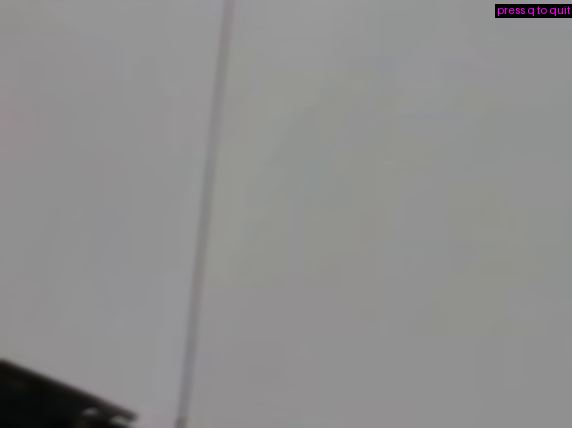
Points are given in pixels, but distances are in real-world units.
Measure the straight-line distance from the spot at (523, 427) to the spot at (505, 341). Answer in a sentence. A string stretched from the spot at (523, 427) to the spot at (505, 341) would measure 3.7 centimeters.
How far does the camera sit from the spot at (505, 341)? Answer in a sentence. The depth of the spot at (505, 341) is 52.4 centimeters.
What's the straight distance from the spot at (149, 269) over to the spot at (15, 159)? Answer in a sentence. The 3D distance between the spot at (149, 269) and the spot at (15, 159) comes to 18.4 centimeters.
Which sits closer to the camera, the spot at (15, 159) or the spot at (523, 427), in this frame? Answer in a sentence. Checking the spot at (15, 159) against the spot at (523, 427), the one with less depth is the spot at (523, 427).
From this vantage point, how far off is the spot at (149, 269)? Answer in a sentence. The range from the camera to the spot at (149, 269) is 71.5 centimeters.
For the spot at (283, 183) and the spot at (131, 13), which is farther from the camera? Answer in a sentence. Of the two, the spot at (283, 183) and the spot at (131, 13), the farther is the spot at (131, 13).
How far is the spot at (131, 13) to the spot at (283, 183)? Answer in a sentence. Taking depth into account, the spot at (131, 13) and the spot at (283, 183) are 19.0 centimeters apart.
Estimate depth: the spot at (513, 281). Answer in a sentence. The camera is separated from the spot at (513, 281) by 52.4 centimeters.
